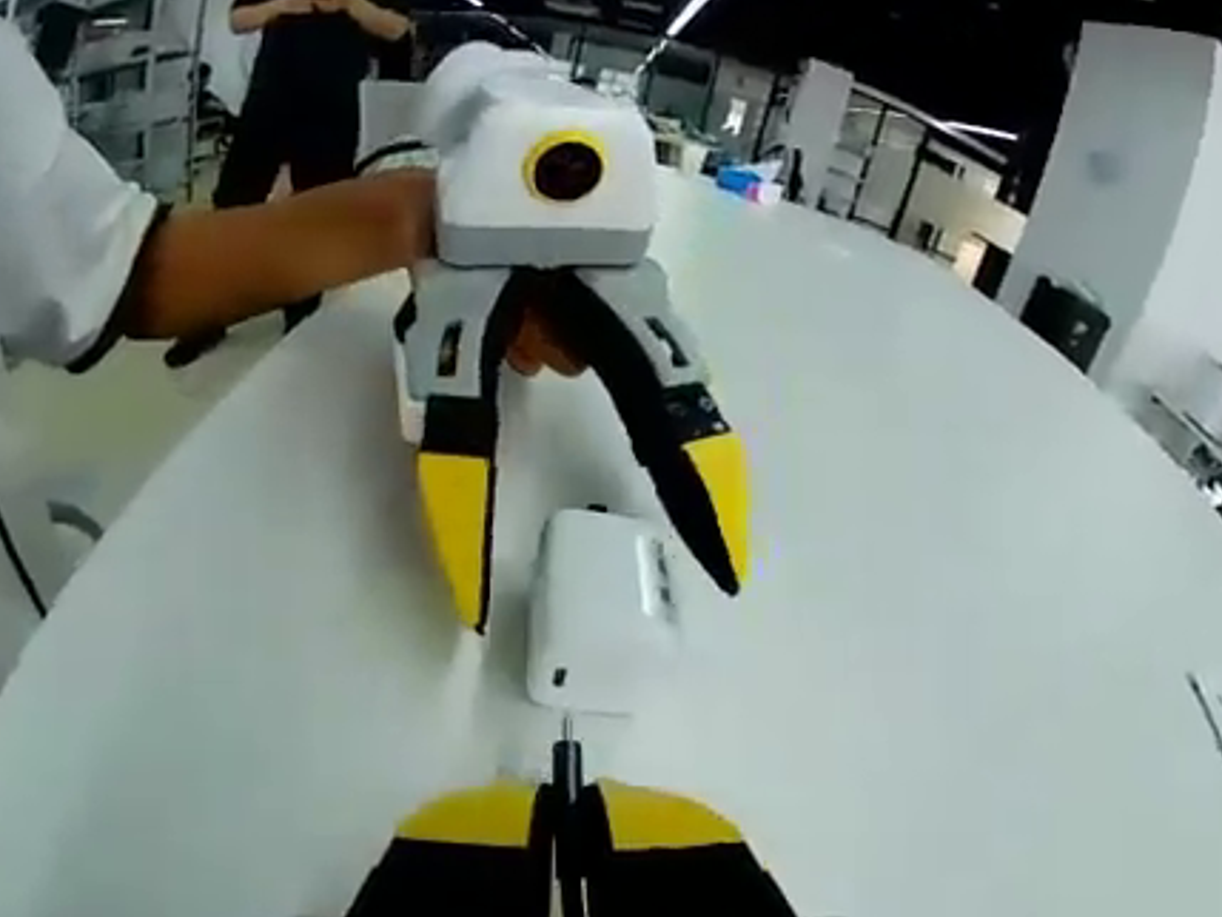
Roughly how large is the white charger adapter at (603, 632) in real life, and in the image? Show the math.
Actual size ≈ 5.5 cm
Opposite edges: (603, 514), (603, 713)
Size in pixels = 713 − 514 = 199 px
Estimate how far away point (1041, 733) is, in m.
0.18
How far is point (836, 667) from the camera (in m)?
0.19
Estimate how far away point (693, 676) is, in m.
0.18
